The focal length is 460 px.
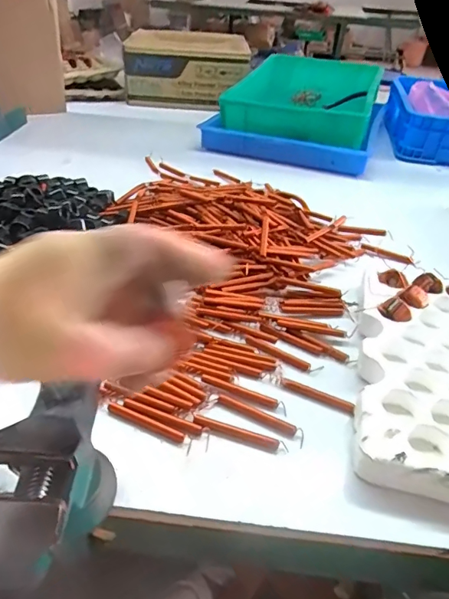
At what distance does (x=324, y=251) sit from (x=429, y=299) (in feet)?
0.508

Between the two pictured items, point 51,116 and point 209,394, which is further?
point 51,116

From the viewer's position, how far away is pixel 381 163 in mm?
945

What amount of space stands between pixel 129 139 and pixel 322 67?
1.722ft

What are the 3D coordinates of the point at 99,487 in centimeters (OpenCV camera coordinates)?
(-8.6, 12.9, 31.4)

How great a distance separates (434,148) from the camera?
0.958m

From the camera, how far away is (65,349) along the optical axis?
20.4 cm

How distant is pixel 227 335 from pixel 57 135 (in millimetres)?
801

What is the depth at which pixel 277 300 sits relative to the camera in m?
0.523

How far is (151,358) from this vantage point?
0.734ft

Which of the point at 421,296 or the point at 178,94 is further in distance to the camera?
the point at 178,94

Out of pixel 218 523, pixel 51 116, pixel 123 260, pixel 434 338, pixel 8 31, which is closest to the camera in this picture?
pixel 123 260

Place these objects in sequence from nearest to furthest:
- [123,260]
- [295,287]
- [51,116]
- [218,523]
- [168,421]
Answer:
1. [123,260]
2. [218,523]
3. [168,421]
4. [295,287]
5. [51,116]

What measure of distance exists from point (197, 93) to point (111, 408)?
1.022m

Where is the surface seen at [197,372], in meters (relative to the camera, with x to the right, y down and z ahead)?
(-0.025, 0.067, 0.422)

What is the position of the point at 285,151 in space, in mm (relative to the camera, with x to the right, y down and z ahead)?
(117, -285, 881)

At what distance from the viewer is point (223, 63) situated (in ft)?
3.782

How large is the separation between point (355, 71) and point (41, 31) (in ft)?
2.391

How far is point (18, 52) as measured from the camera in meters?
0.964

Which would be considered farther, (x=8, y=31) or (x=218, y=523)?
(x=8, y=31)

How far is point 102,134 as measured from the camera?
109.8 centimetres

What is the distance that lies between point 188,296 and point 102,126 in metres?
0.771

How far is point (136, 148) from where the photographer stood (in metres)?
1.038
